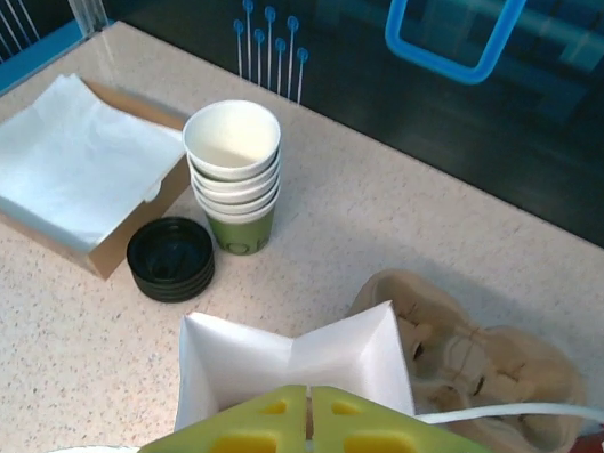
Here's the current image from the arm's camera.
The image puts the spot at x=182, y=82 at a depth of 71 cm.
The 3D distance between the spot at x=506, y=211 and the spot at x=230, y=175 comes to 40 cm.
The spot at x=230, y=175 lies at roughly 39 cm from the camera.
Seen from the camera, of the spot at x=594, y=66 and the spot at x=506, y=211 the further one is the spot at x=506, y=211.
In camera coordinates, the spot at x=303, y=226 has a depth of 57 cm.
The distance between the lens and the spot at x=429, y=317 is 43 cm.
